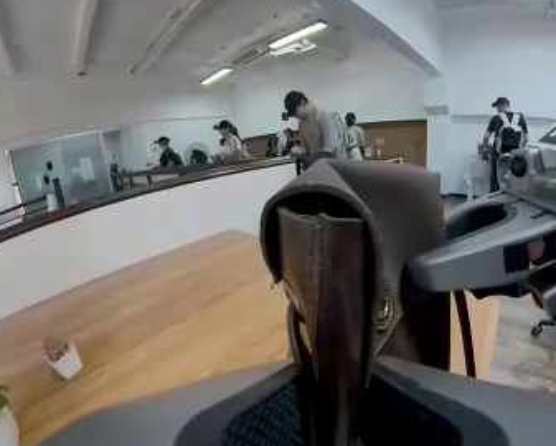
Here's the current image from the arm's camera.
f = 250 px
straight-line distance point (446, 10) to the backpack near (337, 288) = 510 cm
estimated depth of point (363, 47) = 401 cm
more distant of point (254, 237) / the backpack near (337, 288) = point (254, 237)
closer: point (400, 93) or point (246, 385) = point (246, 385)
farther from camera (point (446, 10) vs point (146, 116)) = point (146, 116)
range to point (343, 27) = 352 cm
